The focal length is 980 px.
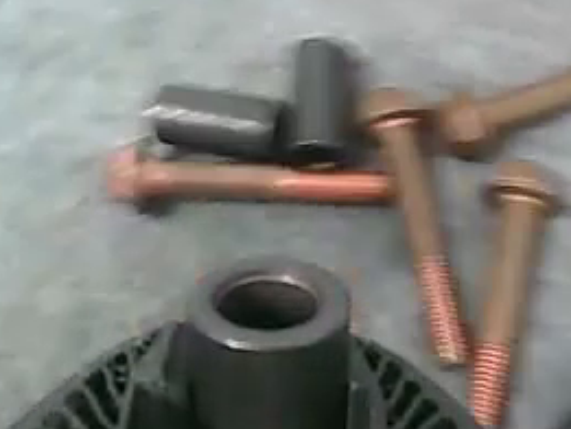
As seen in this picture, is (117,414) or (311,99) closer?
(117,414)

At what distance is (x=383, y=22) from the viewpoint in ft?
0.951

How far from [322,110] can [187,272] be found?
56 mm

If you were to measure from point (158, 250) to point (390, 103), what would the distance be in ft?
0.242

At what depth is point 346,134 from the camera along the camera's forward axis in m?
0.260

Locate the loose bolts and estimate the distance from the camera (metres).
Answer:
(418, 230), 0.249 metres

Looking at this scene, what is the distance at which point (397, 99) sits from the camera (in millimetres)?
260

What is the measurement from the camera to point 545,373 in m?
0.239

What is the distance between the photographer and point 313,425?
120 millimetres

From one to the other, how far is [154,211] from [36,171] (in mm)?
38

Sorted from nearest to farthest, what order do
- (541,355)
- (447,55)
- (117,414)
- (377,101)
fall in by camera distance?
(117,414) → (541,355) → (377,101) → (447,55)

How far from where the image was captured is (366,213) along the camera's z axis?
26.4 cm

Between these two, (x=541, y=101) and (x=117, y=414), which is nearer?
(x=117, y=414)

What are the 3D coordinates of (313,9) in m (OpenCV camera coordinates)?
(0.009, -0.062, 0.295)

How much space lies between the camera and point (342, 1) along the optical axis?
29.6cm

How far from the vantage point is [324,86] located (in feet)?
0.866

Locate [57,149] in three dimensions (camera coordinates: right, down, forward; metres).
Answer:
(-0.065, -0.019, 0.286)
